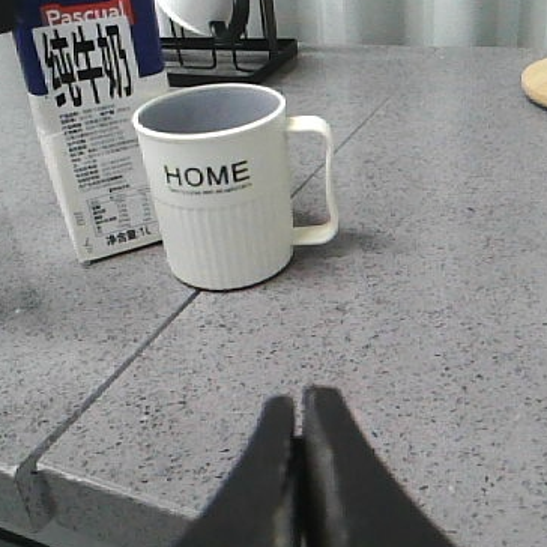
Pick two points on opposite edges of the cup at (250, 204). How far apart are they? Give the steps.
Real size ≈ 11.5 cm
Edges: (221, 84), (268, 277)
Size in pixels = √((268 - 221)² + (277 - 84)²) = 199 px
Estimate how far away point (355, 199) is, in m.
0.51
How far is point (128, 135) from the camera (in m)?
0.43
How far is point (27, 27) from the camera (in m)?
0.38
